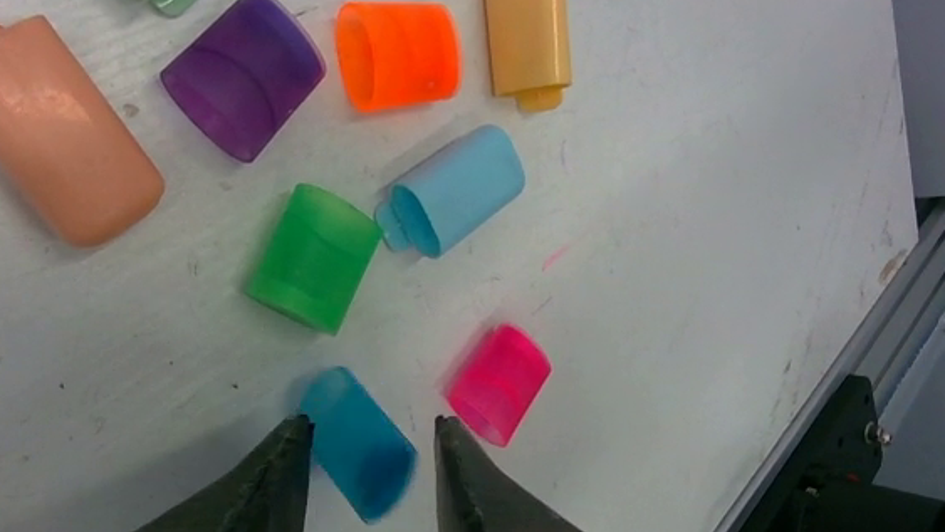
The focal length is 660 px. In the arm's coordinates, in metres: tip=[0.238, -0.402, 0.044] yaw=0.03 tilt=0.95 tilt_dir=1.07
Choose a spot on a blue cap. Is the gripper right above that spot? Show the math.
Blue cap: at (361, 448)
Going straight down, the gripper lands at: (370, 426)
Error right in the image ≈ -0.002 m
Error up in the image ≈ -0.005 m
Image right, in the arm's axes = (cos(yaw), sin(yaw)) = (cos(0.03), sin(0.03)) = (1.000, 0.030)
Image up, in the arm's axes = (-sin(yaw), cos(yaw)) = (-0.030, 1.000)
Move = error right × image right + error up × image up = -0.002 × (1.000, 0.030) + (-0.005) × (-0.030, 1.000) = (-0.002, -0.005) m
Goal = tip + move = (0.238, -0.402) + (-0.002, -0.005) = (0.236, -0.407) m
Distance to move = √((-0.002)² + (-0.005)²) = 0.005 m
Lined up (within 0.02 m)? 0.005 < 0.02, so yes
